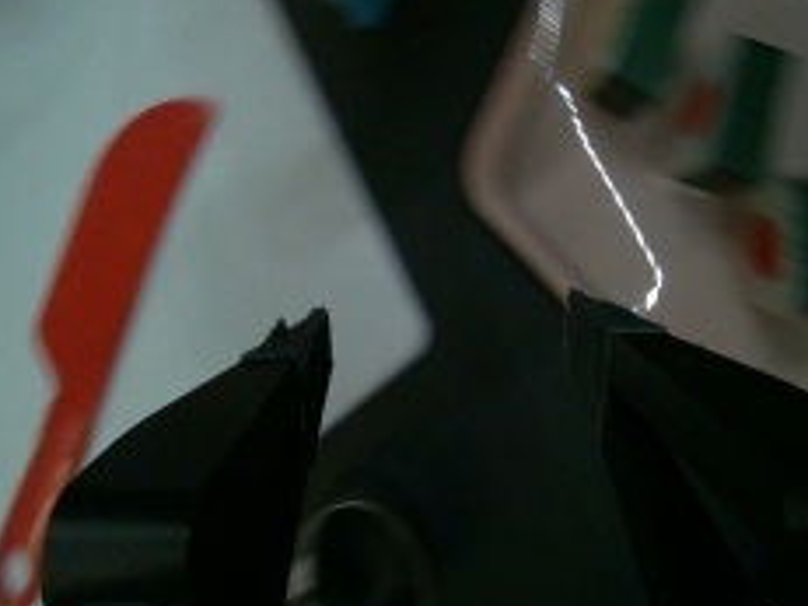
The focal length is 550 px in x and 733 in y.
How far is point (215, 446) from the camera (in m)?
0.083
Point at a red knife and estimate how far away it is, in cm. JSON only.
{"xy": [89, 306], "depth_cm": 24.2}
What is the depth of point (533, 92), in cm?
22.6
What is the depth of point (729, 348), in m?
0.226
